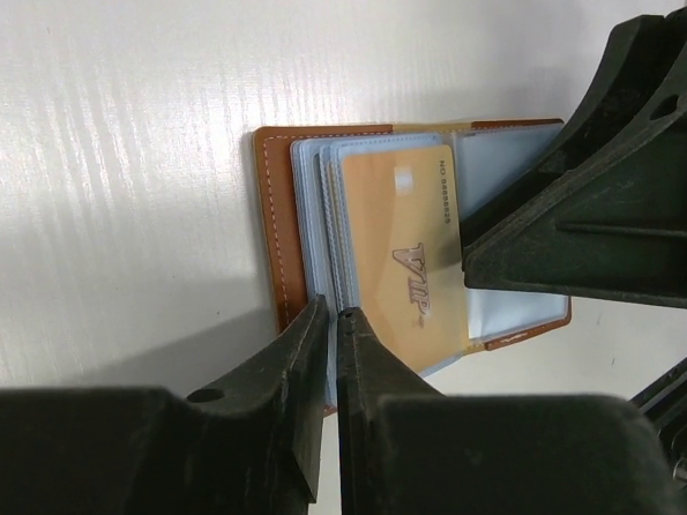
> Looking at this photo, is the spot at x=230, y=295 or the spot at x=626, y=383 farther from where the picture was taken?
the spot at x=626, y=383
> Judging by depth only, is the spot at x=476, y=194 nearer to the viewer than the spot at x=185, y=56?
no
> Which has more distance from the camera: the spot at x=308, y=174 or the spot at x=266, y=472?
the spot at x=308, y=174
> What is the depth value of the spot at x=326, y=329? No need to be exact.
15 centimeters
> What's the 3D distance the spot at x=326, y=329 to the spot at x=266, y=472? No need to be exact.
8 centimeters
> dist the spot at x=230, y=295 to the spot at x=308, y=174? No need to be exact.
5 centimeters
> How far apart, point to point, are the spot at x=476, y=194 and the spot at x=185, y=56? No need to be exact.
12 centimeters
